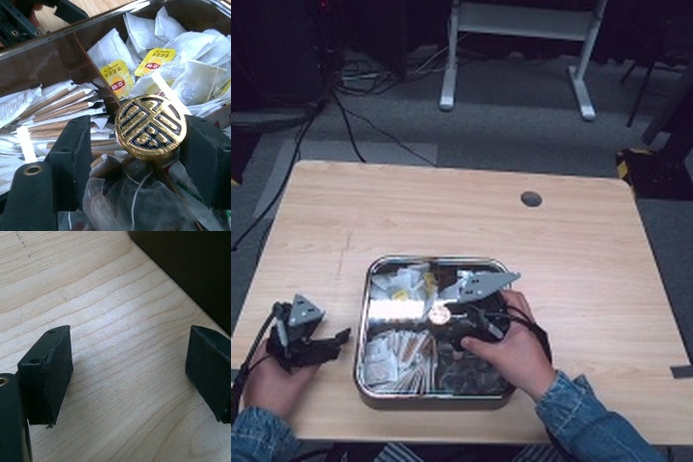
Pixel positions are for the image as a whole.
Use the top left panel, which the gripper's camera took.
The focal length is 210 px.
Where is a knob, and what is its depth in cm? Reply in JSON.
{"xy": [150, 126], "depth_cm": 9.2}
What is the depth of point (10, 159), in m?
0.13
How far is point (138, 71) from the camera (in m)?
0.17
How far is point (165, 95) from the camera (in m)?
0.15
